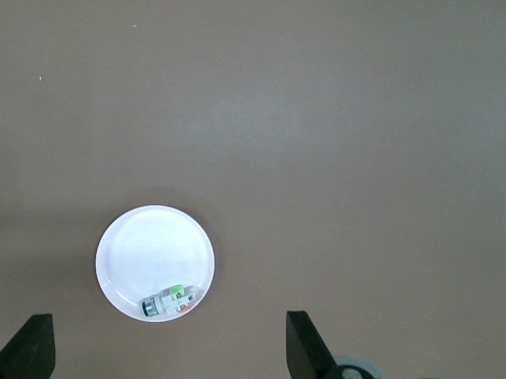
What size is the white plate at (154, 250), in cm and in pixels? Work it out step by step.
Physical span: about 18.4 cm
Edge pixels: (96, 263), (214, 263)
Span in pixels = 214 - 96 = 118 px
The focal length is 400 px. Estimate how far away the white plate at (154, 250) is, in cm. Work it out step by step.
Distance from the camera = focal length * physical span / span in pixels = 400 * 18.4 / 118 = 62.4 cm
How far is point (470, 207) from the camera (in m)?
0.646
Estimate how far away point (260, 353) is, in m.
0.647
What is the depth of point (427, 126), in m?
0.637
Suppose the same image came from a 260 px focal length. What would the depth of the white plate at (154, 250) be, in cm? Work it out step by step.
Distance from the camera = focal length * physical span / span in pixels = 260 * 18.4 / 118 = 40.5 cm
